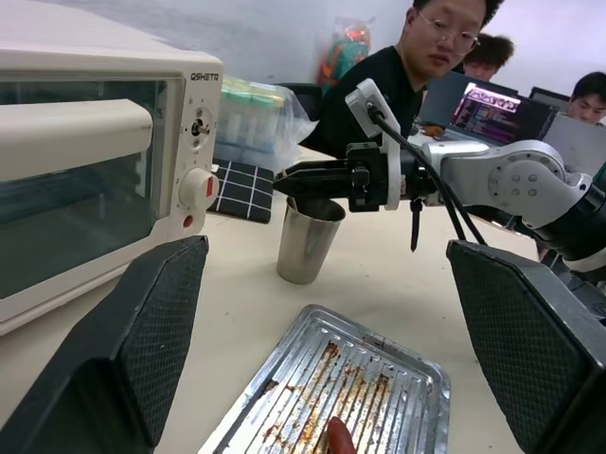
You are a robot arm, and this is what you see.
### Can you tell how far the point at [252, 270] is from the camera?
39.7 cm

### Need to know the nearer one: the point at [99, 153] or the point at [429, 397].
The point at [99, 153]

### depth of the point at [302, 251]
37.6 cm

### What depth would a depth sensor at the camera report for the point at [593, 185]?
30.7 cm

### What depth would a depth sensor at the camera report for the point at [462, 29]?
84.8 cm

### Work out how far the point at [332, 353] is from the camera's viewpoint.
31.2 cm

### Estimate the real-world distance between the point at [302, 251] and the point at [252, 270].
6.1 cm

